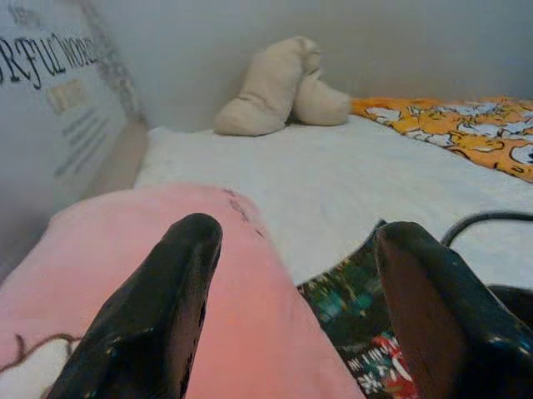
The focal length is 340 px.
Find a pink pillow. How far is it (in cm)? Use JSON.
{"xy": [265, 348], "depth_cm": 20.8}
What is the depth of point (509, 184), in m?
0.696
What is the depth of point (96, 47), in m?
0.885
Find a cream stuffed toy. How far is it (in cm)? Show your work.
Location: (281, 83)
Edge pixels: (272, 45), (284, 125)
Size in pixels = √((284 − 272)² + (125 − 45)²) = 81 px
True size ≈ 27.5 cm
Depth = focal length × true size / size in pixels = 340 × 27.5 / 81 = 115.4 cm
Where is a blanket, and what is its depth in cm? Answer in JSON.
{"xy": [487, 130], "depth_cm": 102.4}
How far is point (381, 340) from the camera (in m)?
0.334
